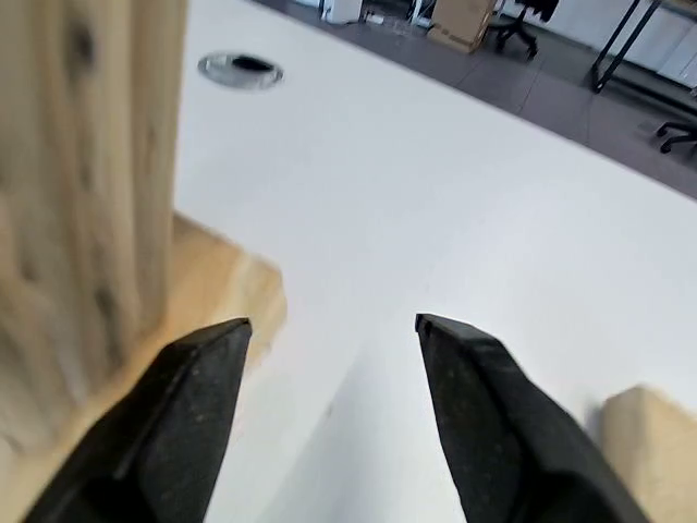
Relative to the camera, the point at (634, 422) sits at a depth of 0.137 m.
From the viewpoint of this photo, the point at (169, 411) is 0.059 m away.
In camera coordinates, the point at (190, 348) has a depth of 0.070 m.
